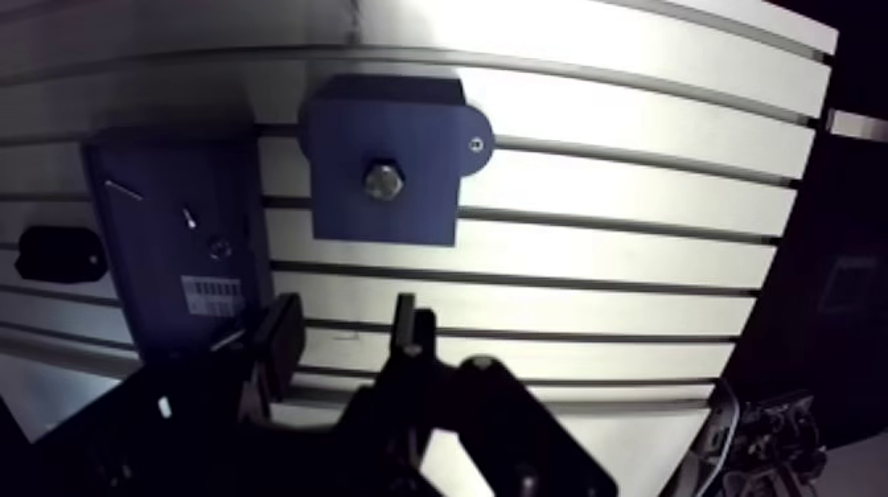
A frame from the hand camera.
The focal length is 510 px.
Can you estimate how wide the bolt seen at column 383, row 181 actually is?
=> 0.7 inches.
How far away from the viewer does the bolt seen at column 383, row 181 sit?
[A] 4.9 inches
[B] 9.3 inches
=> [B]
